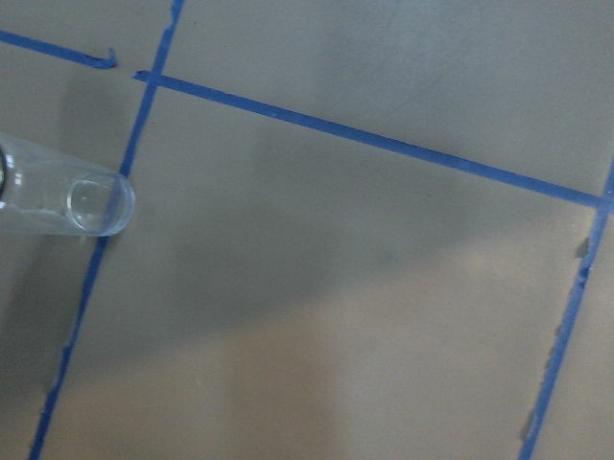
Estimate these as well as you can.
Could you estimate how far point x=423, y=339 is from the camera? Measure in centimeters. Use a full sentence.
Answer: The estimated depth of point x=423, y=339 from the camera is 37.8 cm.
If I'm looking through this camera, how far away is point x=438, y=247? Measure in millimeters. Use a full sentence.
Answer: Point x=438, y=247 is at a depth of 378 mm.
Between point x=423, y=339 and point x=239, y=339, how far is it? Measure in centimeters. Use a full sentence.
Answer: The Euclidean distance from point x=239, y=339 to point x=423, y=339 measures 15.9 cm.
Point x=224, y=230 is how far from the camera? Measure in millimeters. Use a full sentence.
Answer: From the lens, point x=224, y=230 is about 389 mm away.
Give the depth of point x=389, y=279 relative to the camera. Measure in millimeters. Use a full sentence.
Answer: Measured from the camera, point x=389, y=279 is 380 mm away.
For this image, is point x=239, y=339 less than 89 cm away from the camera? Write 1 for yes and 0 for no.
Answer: 1
